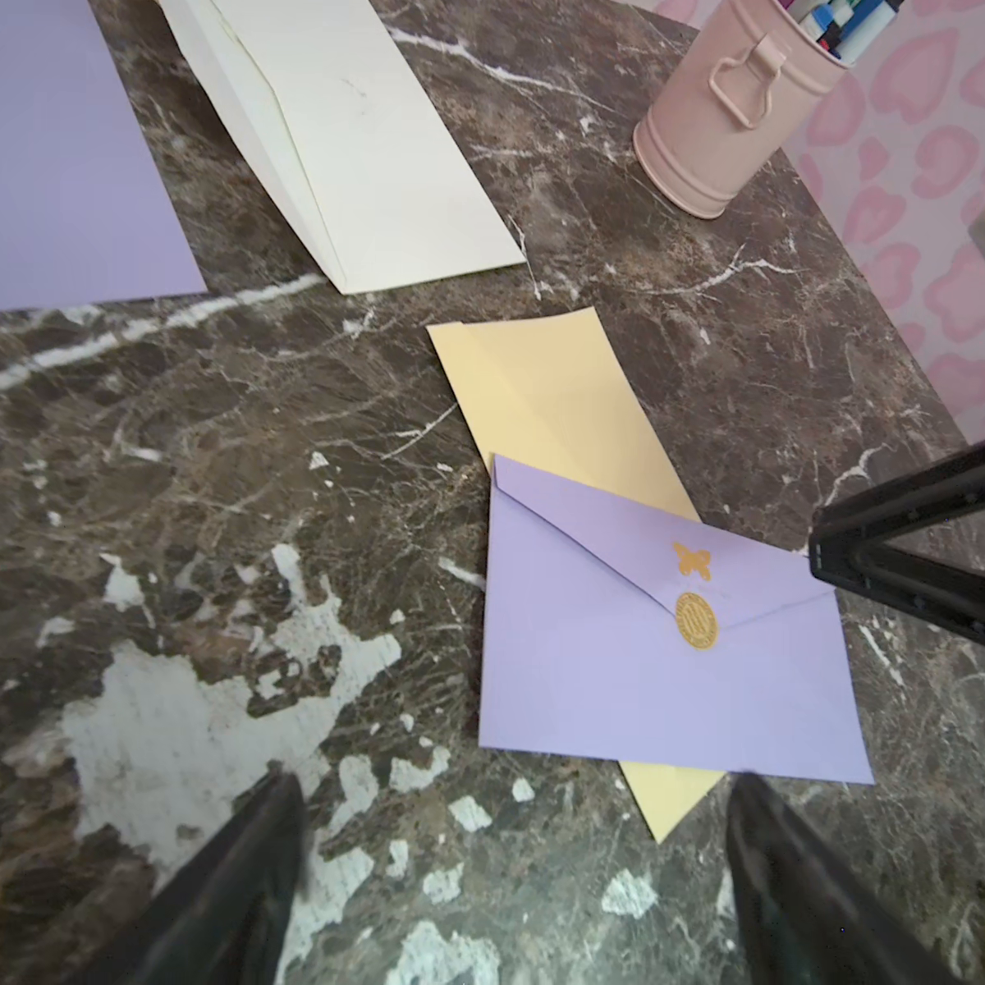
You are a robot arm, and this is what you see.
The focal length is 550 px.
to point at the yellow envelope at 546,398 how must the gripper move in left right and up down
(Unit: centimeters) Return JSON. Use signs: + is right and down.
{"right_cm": 1.5, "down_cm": -0.3}
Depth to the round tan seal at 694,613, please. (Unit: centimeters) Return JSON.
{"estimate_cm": 26.2}
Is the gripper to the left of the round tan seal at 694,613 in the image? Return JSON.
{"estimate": true}
